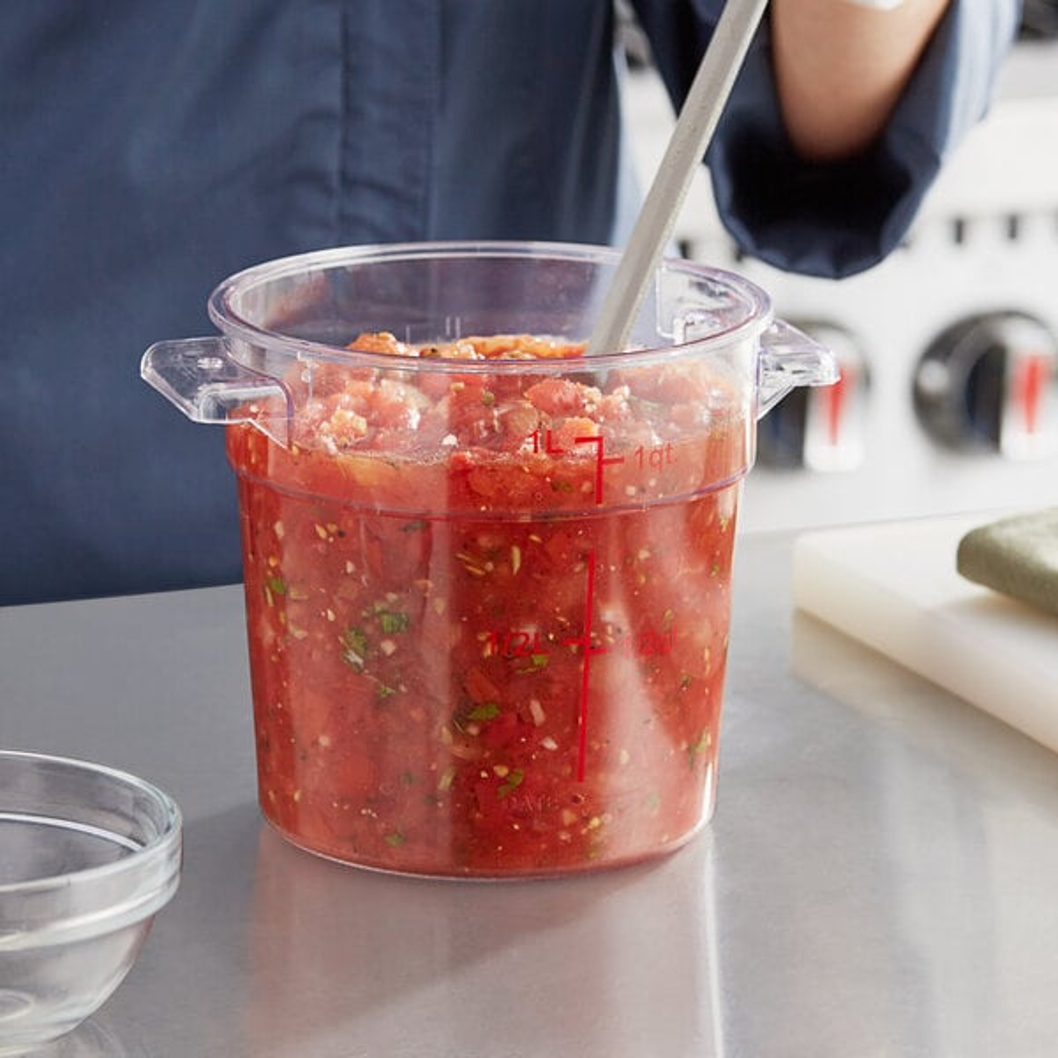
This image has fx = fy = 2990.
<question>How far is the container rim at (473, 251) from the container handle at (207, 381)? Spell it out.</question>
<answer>eleven centimetres</answer>
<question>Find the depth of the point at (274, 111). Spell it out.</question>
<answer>eighty-nine centimetres</answer>
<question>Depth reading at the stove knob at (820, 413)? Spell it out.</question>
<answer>one hundred nineteen centimetres</answer>
